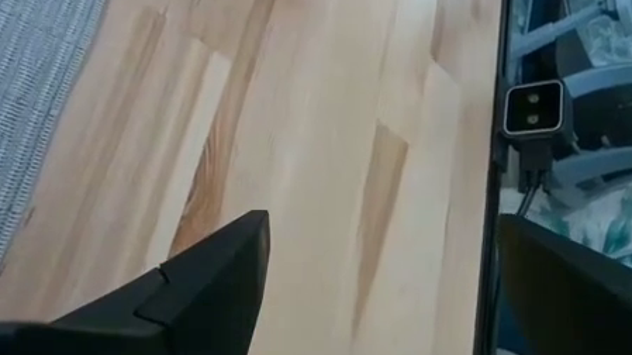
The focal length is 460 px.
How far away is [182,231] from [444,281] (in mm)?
181

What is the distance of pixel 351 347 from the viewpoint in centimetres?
22.8

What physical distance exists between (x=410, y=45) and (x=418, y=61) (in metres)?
0.012

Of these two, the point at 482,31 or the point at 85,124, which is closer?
the point at 85,124

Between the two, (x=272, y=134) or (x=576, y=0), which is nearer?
(x=272, y=134)

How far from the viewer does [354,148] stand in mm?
241

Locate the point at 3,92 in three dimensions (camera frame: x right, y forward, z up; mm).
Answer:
(-91, 138, 25)

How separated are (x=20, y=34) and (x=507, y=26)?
0.377 meters

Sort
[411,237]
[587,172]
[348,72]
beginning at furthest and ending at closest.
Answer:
[587,172] → [411,237] → [348,72]

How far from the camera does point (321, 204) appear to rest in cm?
22.2

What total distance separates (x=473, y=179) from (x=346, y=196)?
135mm

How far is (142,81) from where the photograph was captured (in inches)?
6.58

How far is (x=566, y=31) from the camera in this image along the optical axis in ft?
3.866

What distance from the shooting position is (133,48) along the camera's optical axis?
0.542 ft

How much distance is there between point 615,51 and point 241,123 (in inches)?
86.78

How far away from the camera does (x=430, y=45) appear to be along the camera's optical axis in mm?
303

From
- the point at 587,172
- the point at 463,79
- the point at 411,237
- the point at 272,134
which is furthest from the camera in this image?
the point at 587,172

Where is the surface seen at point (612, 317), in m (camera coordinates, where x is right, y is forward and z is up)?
(0.044, 0.065, -0.021)

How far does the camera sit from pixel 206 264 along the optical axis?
0.078m

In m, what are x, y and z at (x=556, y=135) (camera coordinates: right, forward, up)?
(0.177, 0.320, 0.030)

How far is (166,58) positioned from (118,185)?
0.051 m

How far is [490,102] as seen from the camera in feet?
1.176

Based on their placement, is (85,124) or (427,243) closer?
(85,124)
